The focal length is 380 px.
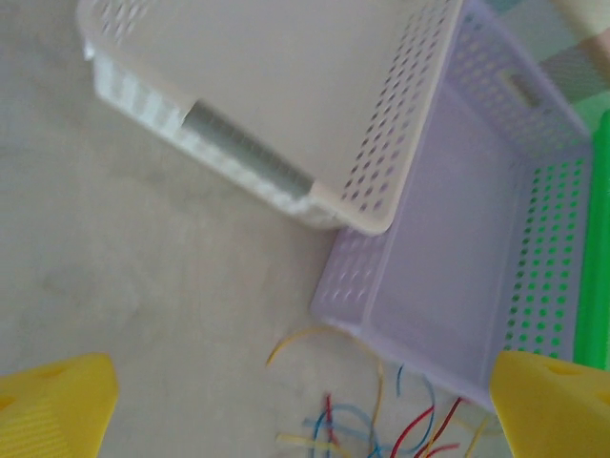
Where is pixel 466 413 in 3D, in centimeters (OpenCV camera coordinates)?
(17.4, 19.1, 38.7)

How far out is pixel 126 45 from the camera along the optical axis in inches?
9.86

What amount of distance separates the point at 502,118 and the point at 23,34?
1.539 feet

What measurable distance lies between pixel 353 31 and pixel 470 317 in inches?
12.67

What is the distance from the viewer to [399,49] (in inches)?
14.52

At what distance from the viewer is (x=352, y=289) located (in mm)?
261

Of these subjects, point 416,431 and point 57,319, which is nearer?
point 57,319

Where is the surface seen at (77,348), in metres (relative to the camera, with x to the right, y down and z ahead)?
(-0.133, 0.071, 0.222)

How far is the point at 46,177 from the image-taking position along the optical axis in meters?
0.225

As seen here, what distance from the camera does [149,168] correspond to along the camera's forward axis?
256mm

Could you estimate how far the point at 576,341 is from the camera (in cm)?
35.5

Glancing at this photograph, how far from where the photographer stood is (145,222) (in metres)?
0.250

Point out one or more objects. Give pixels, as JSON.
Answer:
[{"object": "cables", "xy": [414, 420]}]

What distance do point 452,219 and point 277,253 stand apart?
0.218m

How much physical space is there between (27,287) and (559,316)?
45.2cm

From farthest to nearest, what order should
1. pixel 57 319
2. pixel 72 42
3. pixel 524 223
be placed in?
pixel 524 223
pixel 72 42
pixel 57 319

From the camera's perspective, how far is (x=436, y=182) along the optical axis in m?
0.404

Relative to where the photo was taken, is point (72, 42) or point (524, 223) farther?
point (524, 223)
